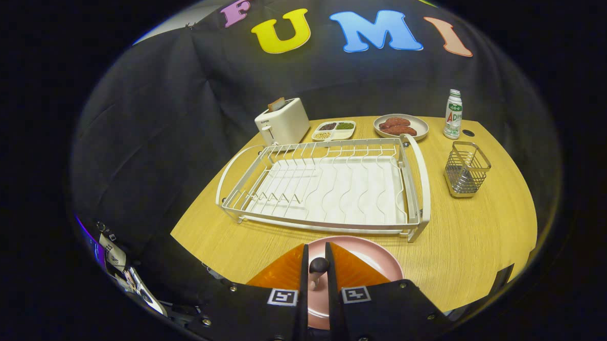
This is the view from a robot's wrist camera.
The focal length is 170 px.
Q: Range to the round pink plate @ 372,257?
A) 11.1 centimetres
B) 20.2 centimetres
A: B) 20.2 centimetres
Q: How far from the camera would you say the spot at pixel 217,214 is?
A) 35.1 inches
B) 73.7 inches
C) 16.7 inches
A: C) 16.7 inches
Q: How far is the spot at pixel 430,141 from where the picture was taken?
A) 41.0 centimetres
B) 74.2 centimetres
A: A) 41.0 centimetres
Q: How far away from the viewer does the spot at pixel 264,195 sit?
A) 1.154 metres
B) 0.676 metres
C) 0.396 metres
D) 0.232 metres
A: C) 0.396 metres
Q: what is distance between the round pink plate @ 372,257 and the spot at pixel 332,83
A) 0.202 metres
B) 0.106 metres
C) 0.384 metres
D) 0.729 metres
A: D) 0.729 metres
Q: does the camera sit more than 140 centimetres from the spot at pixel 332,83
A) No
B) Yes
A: A) No
